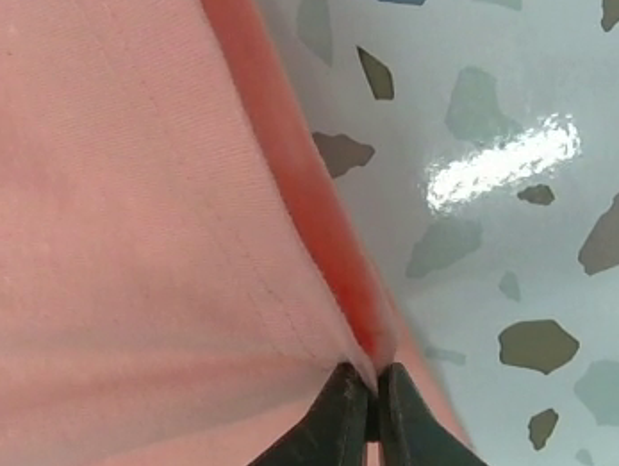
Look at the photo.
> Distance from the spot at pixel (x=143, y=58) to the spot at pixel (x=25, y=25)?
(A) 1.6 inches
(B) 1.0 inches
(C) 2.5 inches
B
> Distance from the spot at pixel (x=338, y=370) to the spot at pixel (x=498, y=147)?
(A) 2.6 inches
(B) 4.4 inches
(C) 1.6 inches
A
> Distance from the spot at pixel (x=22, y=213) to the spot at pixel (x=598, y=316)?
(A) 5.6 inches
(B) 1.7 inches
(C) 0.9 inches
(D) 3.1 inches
A
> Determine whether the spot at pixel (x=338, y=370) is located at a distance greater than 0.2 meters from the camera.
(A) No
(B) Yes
A
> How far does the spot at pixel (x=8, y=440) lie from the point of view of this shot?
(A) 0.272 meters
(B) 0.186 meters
B
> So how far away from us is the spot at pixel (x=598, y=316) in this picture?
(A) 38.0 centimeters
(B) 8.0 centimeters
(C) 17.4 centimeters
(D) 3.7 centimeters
C
